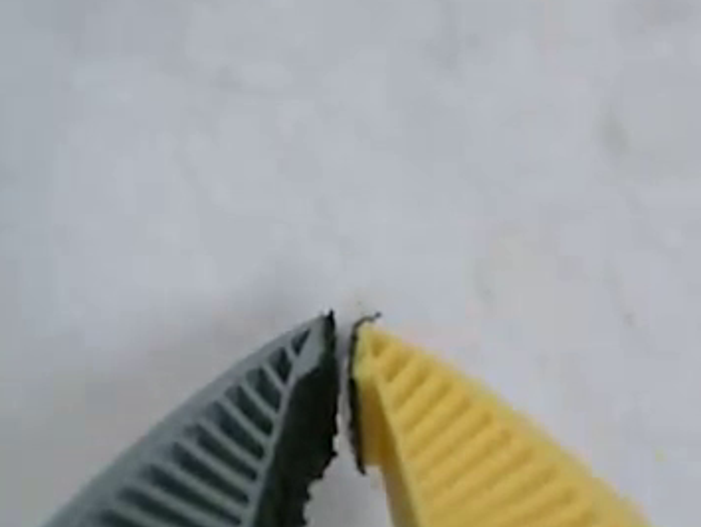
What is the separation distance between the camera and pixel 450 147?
0.461 feet

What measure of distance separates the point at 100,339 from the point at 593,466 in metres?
0.08

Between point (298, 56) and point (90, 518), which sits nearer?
point (90, 518)

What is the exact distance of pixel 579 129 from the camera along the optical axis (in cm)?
13.6

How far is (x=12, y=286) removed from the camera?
15.7cm

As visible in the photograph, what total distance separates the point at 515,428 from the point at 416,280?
0.04 m

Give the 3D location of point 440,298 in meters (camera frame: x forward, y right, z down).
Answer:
(0.140, 0.014, 0.005)

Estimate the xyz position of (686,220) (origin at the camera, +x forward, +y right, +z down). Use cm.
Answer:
(13.2, 5.0, -0.6)

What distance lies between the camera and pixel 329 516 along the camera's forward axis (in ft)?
0.46

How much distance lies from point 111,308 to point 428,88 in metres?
0.06

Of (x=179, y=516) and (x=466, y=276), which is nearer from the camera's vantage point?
(x=179, y=516)

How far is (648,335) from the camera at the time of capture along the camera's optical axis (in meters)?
0.13

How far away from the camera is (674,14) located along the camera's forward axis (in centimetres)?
13.3

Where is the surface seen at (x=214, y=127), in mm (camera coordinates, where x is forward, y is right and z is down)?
(150, -23, -23)

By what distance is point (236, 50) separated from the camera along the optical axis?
150 millimetres

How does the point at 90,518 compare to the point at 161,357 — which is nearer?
the point at 90,518

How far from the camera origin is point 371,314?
0.14 meters

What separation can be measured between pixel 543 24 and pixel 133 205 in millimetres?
74

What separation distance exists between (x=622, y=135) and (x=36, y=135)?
0.10 m

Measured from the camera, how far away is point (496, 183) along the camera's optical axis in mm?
139

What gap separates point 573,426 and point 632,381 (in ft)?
0.04
